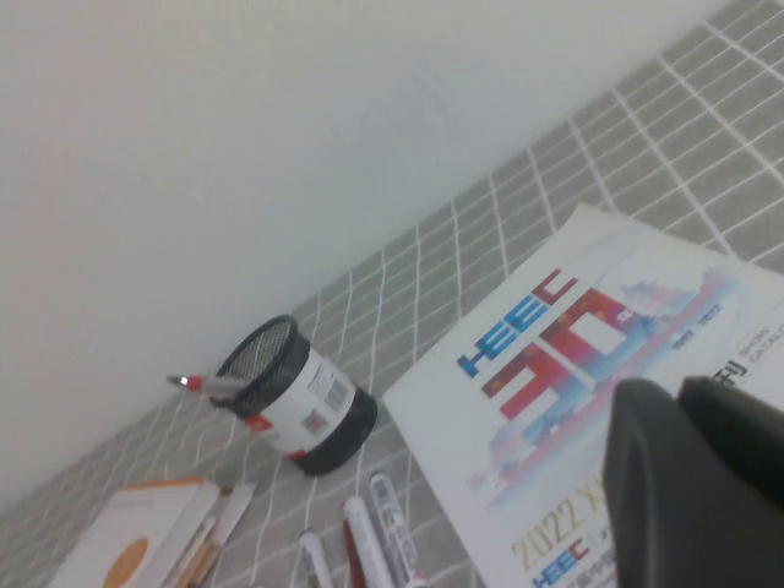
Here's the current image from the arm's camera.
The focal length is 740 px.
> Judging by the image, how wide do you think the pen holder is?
7.3 cm
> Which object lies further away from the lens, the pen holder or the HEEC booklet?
the pen holder
